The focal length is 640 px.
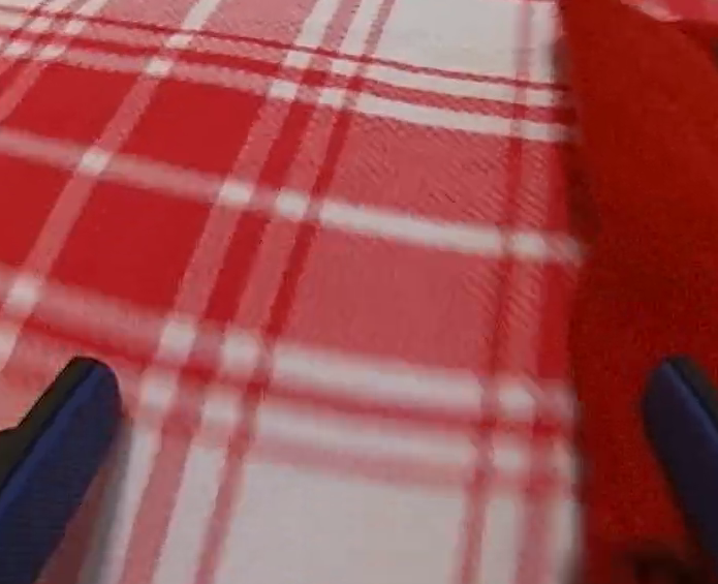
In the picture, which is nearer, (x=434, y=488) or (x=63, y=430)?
(x=63, y=430)

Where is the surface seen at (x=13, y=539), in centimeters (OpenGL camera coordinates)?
(-4.8, -3.7, -7.5)

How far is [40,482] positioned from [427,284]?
9.3 centimetres

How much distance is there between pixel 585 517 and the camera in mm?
120

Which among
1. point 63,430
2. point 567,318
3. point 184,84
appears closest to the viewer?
point 63,430

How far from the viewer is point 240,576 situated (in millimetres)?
110

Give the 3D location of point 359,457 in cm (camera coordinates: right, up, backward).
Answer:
(0.0, -3.3, -12.4)

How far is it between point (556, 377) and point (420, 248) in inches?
1.74

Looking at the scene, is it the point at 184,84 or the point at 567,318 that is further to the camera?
the point at 184,84

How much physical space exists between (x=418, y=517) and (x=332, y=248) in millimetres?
65

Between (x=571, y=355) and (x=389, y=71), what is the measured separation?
99 mm

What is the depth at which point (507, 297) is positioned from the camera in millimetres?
146

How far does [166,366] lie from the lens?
0.424ft

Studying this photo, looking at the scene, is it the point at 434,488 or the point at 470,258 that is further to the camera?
the point at 470,258

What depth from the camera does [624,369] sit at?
12.7cm

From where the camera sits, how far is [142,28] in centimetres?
18.1

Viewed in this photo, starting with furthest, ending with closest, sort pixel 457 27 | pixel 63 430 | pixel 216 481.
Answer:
pixel 457 27
pixel 216 481
pixel 63 430

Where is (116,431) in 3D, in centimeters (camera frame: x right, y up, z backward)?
(-4.6, -2.8, -11.3)

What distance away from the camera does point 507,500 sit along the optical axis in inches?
4.78

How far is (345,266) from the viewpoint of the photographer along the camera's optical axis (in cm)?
14.6

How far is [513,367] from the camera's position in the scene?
0.449 ft

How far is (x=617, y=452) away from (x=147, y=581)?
94mm

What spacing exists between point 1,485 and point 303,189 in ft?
0.34
